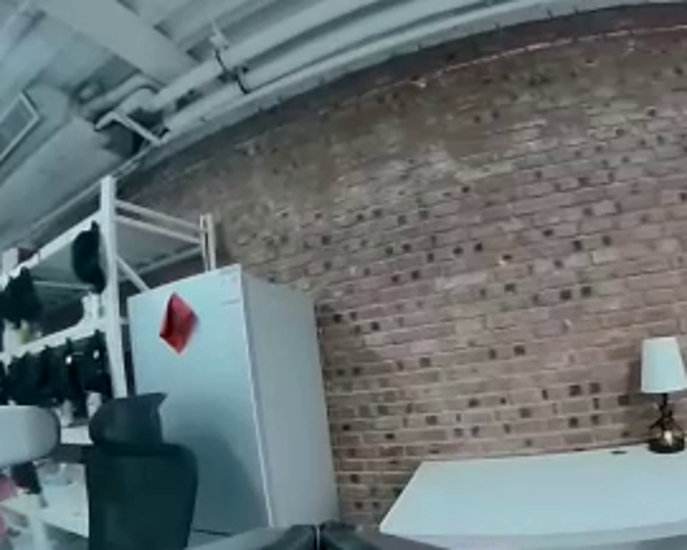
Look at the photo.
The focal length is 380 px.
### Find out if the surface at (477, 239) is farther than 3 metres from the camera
no

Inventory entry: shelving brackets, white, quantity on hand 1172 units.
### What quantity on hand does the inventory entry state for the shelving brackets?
The inventory entry states a quantity on hand of 1172 units.

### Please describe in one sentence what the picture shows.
The picture shows an indoor space with a brick wall, a tall pale cabinet-like unit bearing a red item, a dark chair, shelving holding dark objects, and a white surface with a lamp on it.

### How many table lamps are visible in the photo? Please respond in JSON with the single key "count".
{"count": 1}

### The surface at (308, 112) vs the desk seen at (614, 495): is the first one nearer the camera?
no

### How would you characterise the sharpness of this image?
Soft and slightly blurry.

